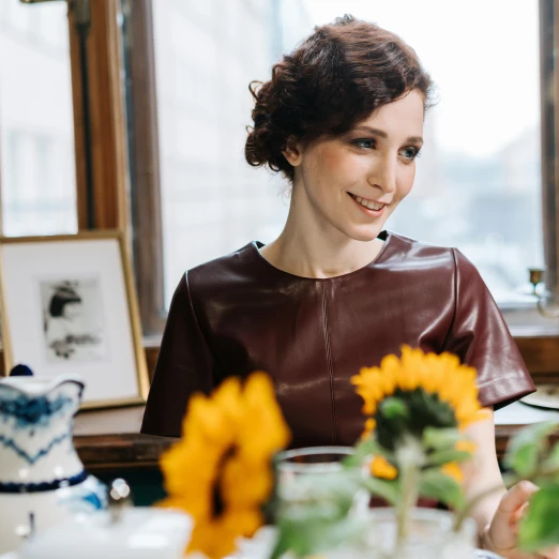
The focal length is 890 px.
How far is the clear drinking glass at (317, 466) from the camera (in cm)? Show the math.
Edge pixels: (276, 493), (368, 493)
Actual span ~ 5.8 cm
Span in pixels = 368 - 276 = 92 px
Depth = focal length * actual span / span in pixels = 890 * 5.8 / 92 = 56.1 cm
